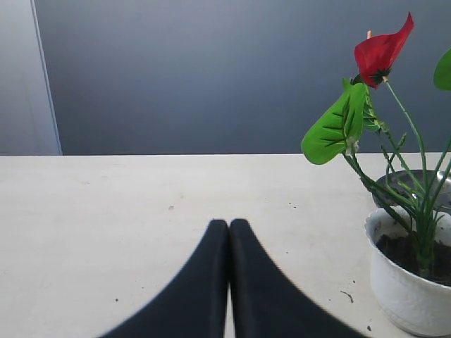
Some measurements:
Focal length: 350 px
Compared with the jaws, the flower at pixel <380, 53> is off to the right.
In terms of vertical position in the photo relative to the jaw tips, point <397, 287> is further down.
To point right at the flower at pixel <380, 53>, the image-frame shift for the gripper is up.
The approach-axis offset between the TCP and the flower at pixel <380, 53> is 11 inches.
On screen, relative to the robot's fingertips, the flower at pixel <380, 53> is higher.
